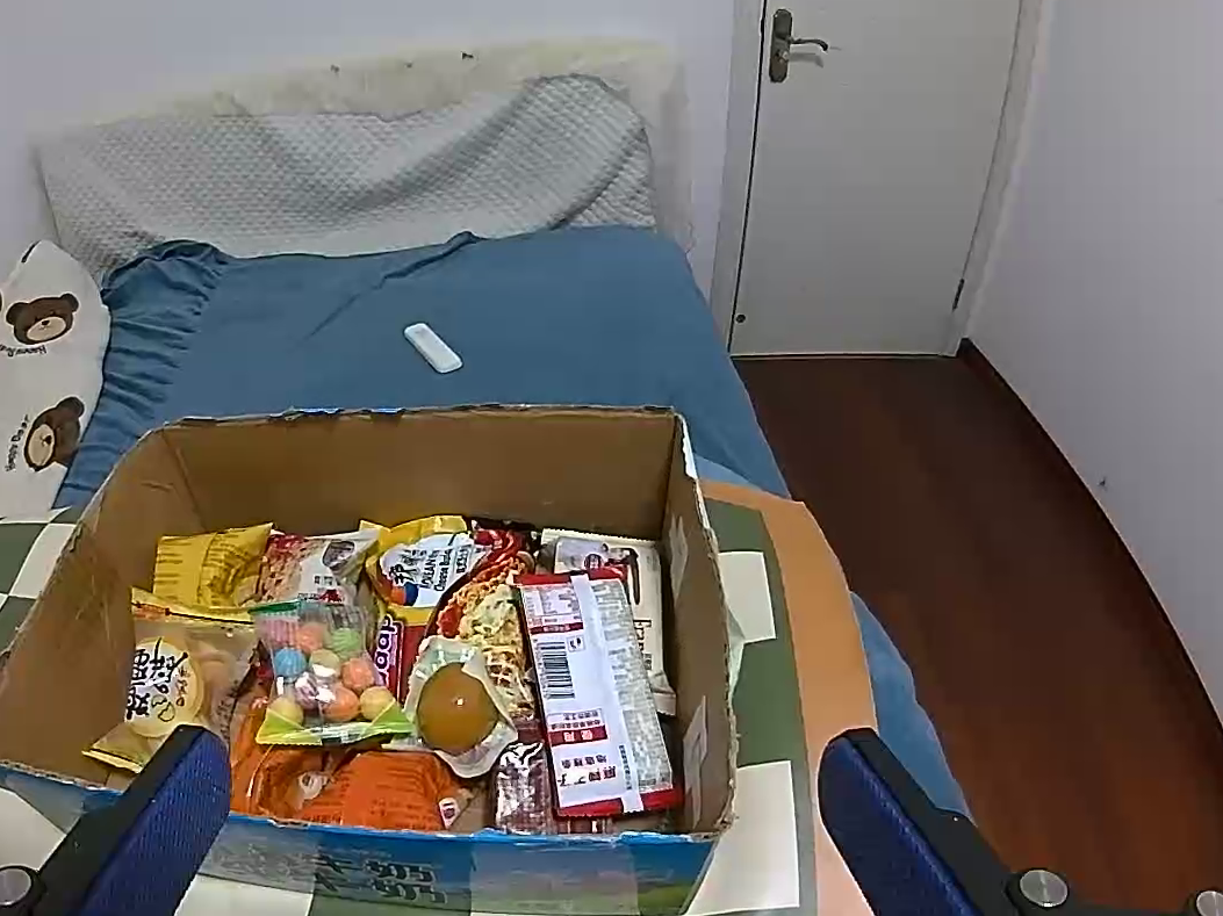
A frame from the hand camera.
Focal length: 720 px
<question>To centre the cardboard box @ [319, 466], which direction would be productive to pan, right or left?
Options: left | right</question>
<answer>left</answer>
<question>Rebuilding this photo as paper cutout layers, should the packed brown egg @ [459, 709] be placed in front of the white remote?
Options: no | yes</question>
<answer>yes</answer>
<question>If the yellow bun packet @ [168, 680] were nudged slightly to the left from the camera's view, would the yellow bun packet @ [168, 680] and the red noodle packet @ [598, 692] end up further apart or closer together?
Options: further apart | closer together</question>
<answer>further apart</answer>
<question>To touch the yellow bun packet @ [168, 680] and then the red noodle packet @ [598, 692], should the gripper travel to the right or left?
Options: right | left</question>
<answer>right</answer>
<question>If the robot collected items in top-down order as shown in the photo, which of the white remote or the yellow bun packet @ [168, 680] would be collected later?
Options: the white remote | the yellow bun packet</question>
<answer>the yellow bun packet</answer>
